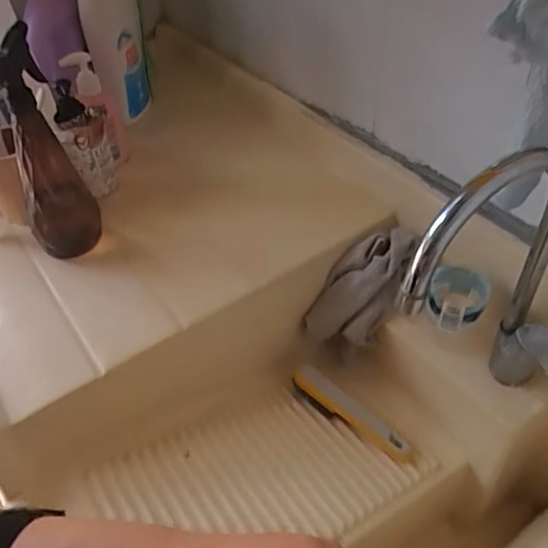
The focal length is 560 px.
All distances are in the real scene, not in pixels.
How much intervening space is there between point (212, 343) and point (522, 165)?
37.0cm

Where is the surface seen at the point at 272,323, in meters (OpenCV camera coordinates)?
(-0.002, 0.059, 0.675)

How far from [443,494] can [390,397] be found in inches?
4.88

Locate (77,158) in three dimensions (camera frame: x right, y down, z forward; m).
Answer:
(-0.252, -0.148, 0.720)

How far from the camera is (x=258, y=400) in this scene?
2.247 ft

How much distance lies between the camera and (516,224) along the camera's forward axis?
637 millimetres

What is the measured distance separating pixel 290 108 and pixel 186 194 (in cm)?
20.8

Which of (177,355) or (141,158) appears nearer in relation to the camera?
(177,355)

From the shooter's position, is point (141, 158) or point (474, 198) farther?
point (141, 158)

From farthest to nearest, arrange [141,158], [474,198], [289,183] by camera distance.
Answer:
1. [141,158]
2. [289,183]
3. [474,198]

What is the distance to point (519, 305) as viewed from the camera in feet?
1.939

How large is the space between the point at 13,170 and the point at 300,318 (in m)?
0.404

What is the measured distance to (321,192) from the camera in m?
0.755

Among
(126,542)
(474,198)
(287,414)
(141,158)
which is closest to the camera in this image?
(126,542)

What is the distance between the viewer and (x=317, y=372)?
70.5cm

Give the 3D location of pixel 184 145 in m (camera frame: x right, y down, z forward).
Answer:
(-0.140, -0.201, 0.877)

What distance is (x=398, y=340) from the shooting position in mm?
676

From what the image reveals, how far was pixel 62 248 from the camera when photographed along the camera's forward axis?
70.4cm

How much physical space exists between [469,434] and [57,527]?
0.480 m

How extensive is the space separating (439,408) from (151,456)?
33.5 cm

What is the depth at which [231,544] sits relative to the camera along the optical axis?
292 mm

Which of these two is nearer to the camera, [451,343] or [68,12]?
[451,343]

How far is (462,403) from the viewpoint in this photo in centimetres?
65.2
